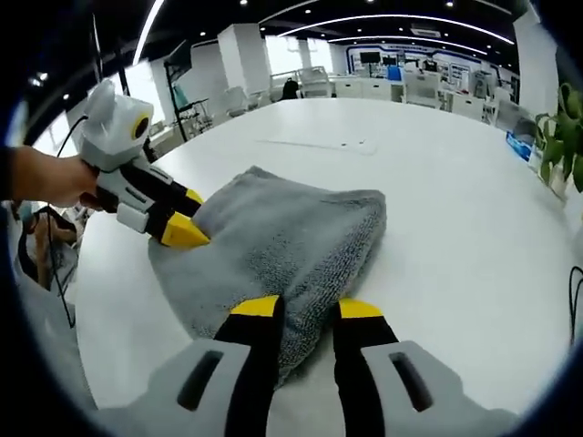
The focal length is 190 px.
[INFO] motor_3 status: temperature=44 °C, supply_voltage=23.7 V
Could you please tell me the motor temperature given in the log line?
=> 44 °C
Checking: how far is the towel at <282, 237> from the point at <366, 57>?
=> 611.5 cm
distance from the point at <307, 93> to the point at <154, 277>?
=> 297.1 cm
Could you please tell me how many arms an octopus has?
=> Eight arms
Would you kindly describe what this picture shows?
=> Two grippers with yellow tips, one held by a hand at the left, are at a grey cloth on a white table in a bright office-like room.
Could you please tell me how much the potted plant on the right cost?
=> Sorry, the photo can't show that.
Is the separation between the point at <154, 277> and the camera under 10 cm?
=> No
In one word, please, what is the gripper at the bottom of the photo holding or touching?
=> Cloth
